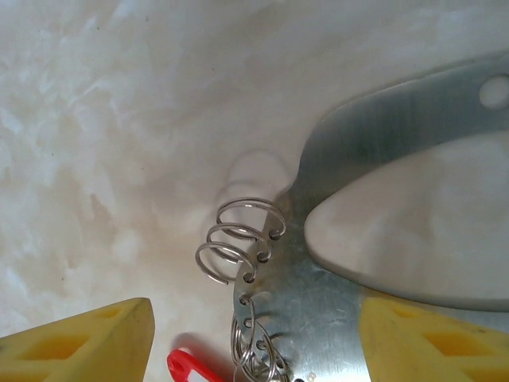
Query: How far off is the red-headed key at (186, 369) from the fingertips in each gripper direction (inches)? Tell me briefly.
Result: Go 1.2 inches to the left, 2.1 inches down and 0.7 inches forward.
